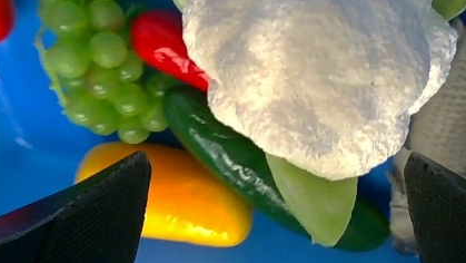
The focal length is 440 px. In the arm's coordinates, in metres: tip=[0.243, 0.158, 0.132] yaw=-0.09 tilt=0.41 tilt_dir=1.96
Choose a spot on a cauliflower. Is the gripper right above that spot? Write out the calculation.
Cauliflower: at (316, 37)
Going straight down, the gripper lands at: (294, 130)
Error right in the image ≈ 0.008 m
Error up in the image ≈ 0.038 m
Image right, in the arm's axes = (cos(yaw), sin(yaw)) = (cos(-0.09), sin(-0.09)) = (0.996, -0.090)
Image up, in the arm's axes = (-sin(yaw), cos(yaw)) = (0.090, 0.996)
Move = error right * image right + error up * image up = 0.008 * (0.996, -0.090) + 0.038 * (0.090, 0.996) = (0.011, 0.037) m
Target = tip + move = (0.243, 0.158) + (0.011, 0.037) = (0.254, 0.195) m
Distance to move = sqrt(0.011^2 + 0.037^2) = 0.039 m
Lined up (within 0.02 m)? 0.039 >= 0.02, so no
